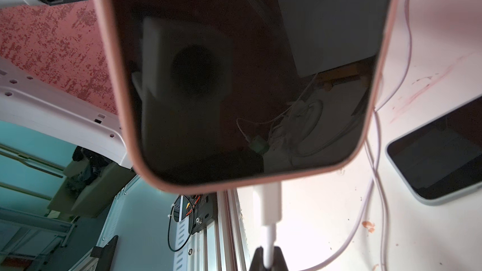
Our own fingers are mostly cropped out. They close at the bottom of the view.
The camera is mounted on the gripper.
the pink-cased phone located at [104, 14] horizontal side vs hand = left
